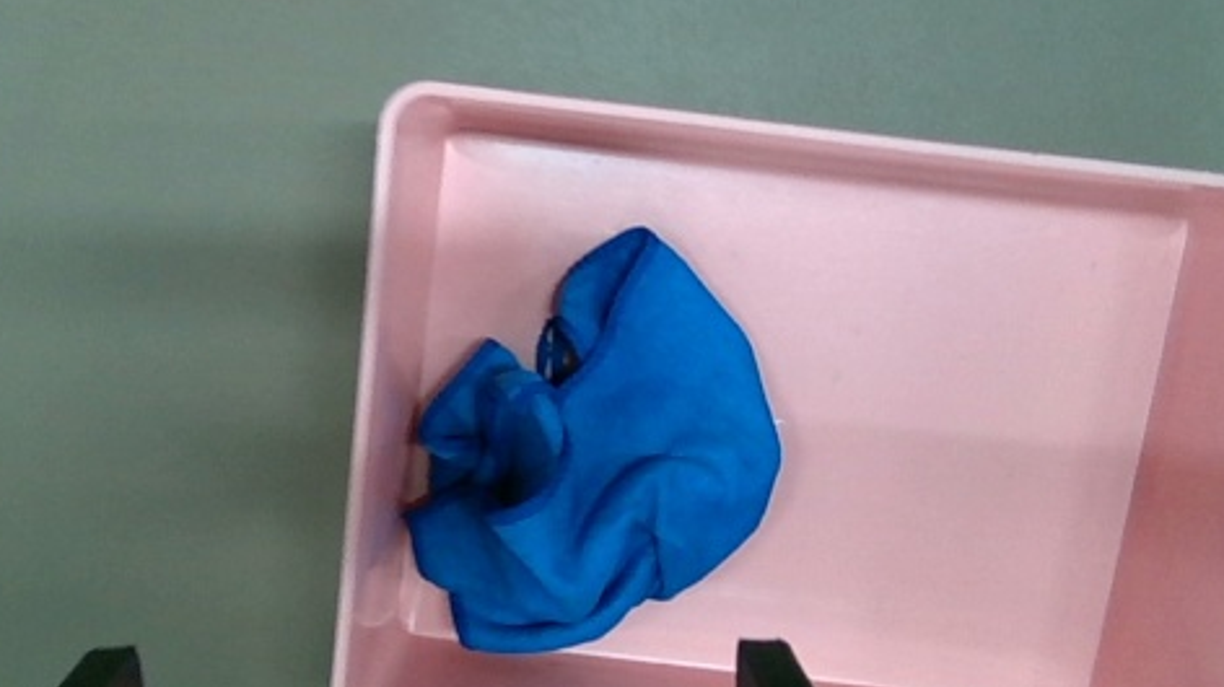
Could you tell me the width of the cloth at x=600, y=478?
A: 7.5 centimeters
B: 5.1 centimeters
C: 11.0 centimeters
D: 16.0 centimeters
D: 16.0 centimeters
